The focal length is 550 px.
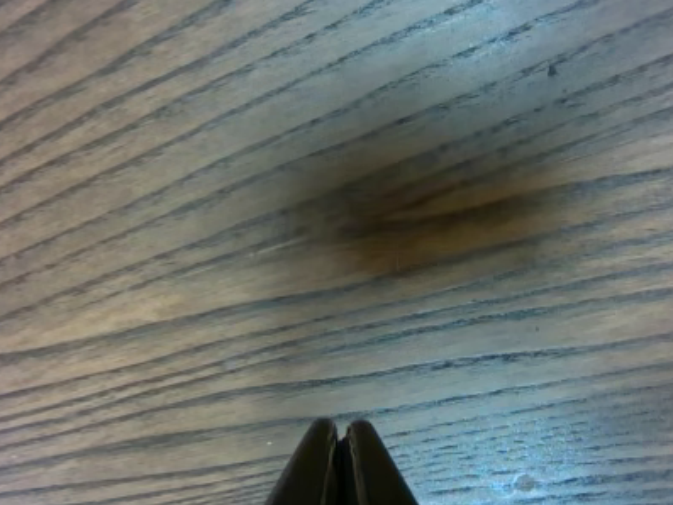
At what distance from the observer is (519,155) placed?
0.117m

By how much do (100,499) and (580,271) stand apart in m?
0.141

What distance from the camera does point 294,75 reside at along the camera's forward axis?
4.77 inches

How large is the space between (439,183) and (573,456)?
7.2 centimetres

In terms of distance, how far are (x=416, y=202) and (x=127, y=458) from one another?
10.5 cm

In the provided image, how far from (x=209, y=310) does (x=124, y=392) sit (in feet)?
0.114

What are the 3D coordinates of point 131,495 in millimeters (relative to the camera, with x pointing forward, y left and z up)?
(153, 57, -68)

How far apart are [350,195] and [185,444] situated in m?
0.080

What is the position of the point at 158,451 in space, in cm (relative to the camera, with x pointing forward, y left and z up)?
(14.8, 4.8, -5.4)

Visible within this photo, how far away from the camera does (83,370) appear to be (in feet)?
0.483

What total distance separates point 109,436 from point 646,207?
0.145 m

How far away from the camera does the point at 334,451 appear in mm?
85

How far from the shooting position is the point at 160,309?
139mm

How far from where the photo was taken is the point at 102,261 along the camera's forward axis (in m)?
0.139

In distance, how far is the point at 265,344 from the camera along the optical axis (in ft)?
0.447

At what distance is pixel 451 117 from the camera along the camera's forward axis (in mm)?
117

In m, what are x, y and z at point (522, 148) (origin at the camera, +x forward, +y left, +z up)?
(0.116, -0.040, 0.022)

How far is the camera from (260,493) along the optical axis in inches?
5.73

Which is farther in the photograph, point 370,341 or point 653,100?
point 370,341

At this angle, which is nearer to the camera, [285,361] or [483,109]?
[483,109]
